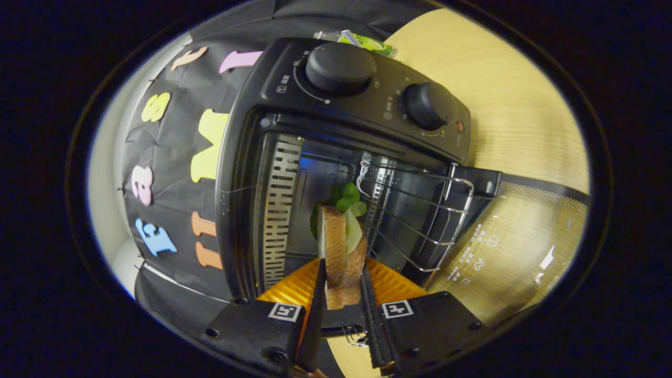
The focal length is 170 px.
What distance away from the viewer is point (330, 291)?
0.368 feet

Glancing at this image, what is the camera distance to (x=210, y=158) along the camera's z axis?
0.550m

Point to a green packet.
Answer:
[365,43]

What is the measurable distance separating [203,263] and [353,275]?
2.954 feet

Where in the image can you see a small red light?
[460,126]

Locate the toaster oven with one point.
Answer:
(336, 157)

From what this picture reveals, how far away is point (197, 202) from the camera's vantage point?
57.0 cm

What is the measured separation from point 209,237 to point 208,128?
55.5cm

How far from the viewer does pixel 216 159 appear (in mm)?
553

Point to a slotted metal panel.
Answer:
(278, 210)

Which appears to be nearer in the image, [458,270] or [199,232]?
[458,270]

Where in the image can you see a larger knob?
(340,67)

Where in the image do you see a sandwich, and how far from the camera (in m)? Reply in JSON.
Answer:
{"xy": [340, 252], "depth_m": 0.117}

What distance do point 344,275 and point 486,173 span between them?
0.139 meters

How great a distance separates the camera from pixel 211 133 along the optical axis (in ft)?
1.746

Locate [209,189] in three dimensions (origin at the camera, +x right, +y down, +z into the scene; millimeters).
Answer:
(-548, -33, 569)

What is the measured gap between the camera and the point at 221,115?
1.700ft

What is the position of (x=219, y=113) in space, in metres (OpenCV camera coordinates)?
(-0.522, -0.408, 0.515)

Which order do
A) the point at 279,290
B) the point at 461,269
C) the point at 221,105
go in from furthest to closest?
the point at 221,105, the point at 461,269, the point at 279,290

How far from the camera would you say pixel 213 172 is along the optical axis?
0.560m

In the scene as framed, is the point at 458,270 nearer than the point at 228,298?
Yes

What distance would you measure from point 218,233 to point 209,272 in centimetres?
88.6

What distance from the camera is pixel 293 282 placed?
0.098 metres
